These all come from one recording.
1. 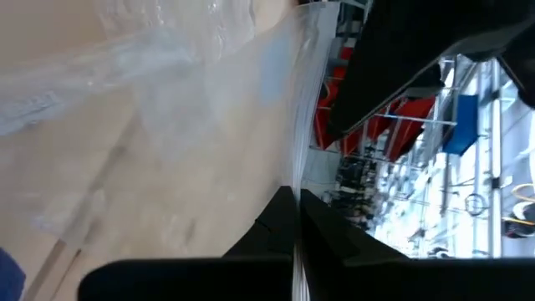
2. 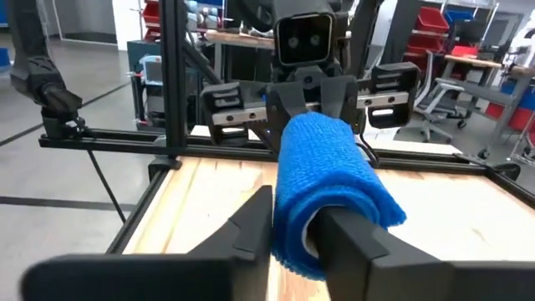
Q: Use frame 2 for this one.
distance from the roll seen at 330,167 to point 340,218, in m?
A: 0.018 metres
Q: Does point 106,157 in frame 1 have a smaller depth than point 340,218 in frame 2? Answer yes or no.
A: no
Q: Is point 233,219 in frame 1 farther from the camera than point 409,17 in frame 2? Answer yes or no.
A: no
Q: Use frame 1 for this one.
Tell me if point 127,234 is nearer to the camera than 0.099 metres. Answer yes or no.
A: no
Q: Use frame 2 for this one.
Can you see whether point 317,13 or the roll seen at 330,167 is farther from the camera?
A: point 317,13
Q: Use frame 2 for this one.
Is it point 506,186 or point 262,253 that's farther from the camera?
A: point 506,186
